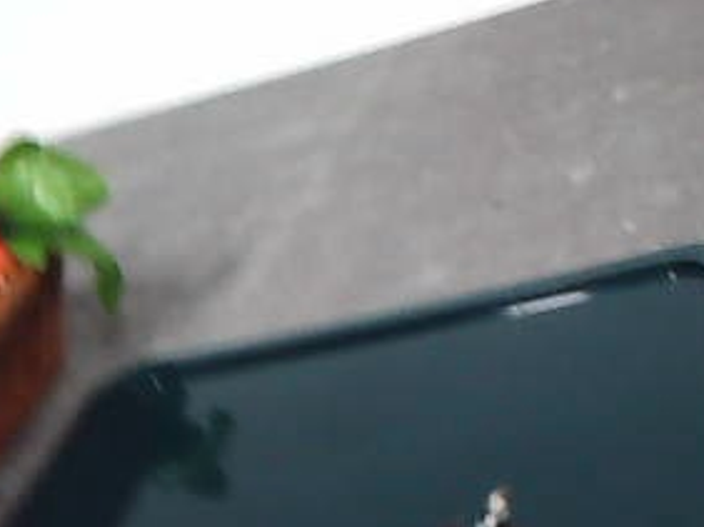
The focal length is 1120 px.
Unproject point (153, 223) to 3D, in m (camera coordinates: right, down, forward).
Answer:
(-0.108, -0.021, 0.637)

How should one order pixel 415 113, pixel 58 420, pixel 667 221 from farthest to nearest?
pixel 415 113 → pixel 58 420 → pixel 667 221

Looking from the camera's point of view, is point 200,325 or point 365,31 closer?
point 200,325

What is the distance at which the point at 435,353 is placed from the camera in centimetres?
41.3

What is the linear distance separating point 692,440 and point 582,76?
1.039 feet

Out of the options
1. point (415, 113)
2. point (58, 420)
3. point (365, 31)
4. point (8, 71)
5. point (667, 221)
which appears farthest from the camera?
point (8, 71)

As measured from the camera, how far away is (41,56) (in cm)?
81.6

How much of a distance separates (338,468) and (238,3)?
0.467m

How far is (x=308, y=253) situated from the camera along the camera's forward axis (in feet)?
1.748

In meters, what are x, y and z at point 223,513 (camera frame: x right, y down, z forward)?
(-0.043, 0.083, 0.377)

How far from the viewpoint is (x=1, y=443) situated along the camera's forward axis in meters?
0.471

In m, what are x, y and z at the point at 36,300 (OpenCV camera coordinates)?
(-0.129, 0.016, 0.480)

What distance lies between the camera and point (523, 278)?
440mm

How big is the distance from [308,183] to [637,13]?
8.56 inches

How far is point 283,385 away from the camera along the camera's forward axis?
43.5cm

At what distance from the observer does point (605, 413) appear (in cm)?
34.4

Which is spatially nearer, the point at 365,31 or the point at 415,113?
the point at 415,113

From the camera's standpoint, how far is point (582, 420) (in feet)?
1.134

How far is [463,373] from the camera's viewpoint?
0.394 meters

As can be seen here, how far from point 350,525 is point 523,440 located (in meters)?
0.060

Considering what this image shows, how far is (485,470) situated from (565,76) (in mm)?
318

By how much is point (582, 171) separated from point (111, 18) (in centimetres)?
41.0

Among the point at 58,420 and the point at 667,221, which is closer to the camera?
the point at 667,221
